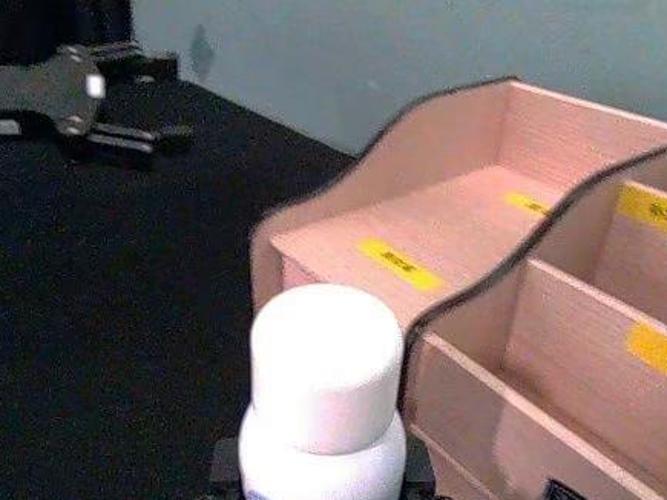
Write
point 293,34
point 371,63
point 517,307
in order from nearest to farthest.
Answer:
point 517,307 → point 371,63 → point 293,34

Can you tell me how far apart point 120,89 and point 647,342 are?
2.515 feet

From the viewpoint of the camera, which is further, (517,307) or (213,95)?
(213,95)

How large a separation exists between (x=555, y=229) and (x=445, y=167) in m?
0.122

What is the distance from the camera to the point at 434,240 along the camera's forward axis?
1.027ft

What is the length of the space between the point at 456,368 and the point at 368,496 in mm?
99

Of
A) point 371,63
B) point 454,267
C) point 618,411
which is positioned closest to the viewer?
point 618,411

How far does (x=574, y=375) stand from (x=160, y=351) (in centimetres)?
23.0

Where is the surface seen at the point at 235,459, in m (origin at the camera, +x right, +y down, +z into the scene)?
(-0.024, 0.051, 0.144)

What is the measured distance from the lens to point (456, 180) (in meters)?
0.377

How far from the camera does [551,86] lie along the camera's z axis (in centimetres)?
44.2

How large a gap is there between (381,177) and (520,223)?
7.9cm

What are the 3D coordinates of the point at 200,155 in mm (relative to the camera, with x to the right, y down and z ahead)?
(-140, -98, 627)

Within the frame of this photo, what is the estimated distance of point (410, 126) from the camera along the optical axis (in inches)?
13.32

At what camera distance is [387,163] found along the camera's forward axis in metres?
0.339

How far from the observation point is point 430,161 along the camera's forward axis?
0.359m

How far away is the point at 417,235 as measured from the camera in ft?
1.035

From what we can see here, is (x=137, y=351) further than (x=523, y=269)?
Yes

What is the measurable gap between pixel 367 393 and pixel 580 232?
18.8 centimetres

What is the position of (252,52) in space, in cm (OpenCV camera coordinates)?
(-9.7, -23.5, 72.2)

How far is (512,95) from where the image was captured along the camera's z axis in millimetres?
374

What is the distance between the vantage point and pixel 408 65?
0.540m

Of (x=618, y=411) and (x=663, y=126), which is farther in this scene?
(x=663, y=126)
